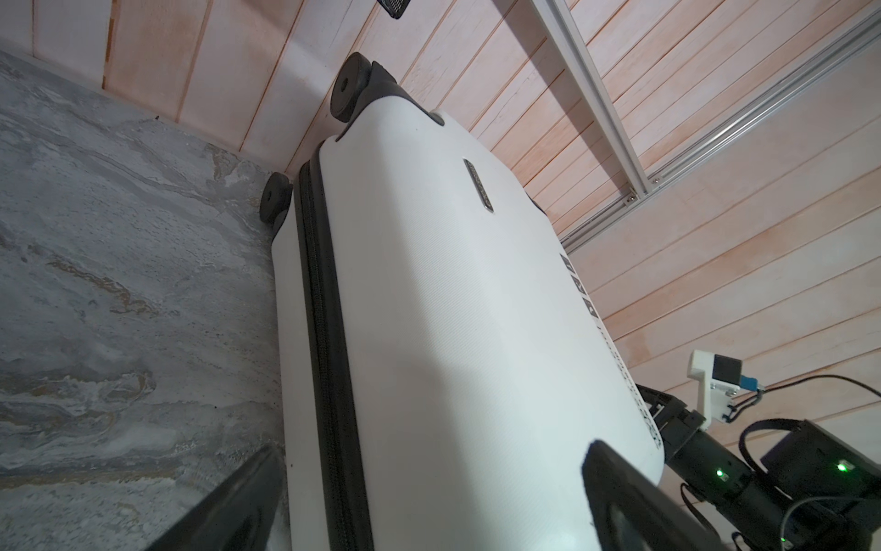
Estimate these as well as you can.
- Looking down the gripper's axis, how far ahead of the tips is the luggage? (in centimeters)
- 5.6 cm.
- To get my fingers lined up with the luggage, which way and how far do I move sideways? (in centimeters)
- 1.4 cm to the right.
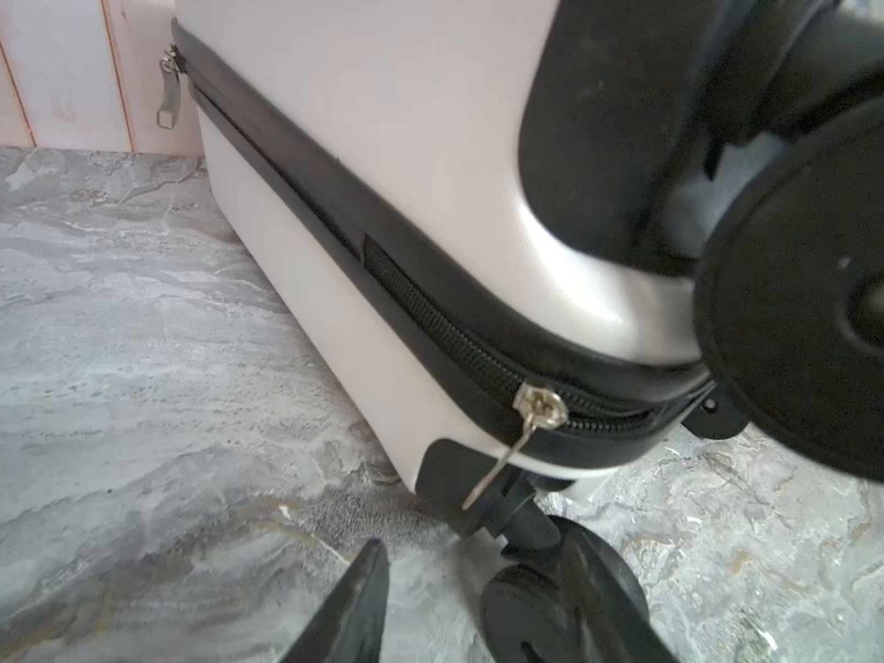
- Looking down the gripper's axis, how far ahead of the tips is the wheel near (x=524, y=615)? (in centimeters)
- 2.1 cm.
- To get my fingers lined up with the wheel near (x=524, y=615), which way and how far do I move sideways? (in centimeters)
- 2.0 cm to the right.
